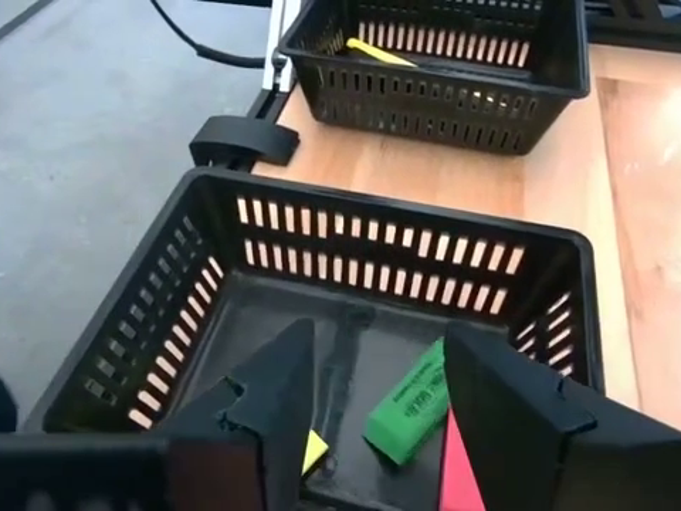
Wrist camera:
**Compute the depth of the green eraser seen at 405,402 in camera coordinates.**
174 millimetres.

**How far away from the viewer does the surface at 627,410 sit?**
It's roughly 64 millimetres from the lens.

**Next: the surface at 473,462 or the surface at 592,259, which is closer to the camera?**
That's the surface at 473,462.

**Estimate the distance from the camera to the surface at 518,339.**
About 192 millimetres.

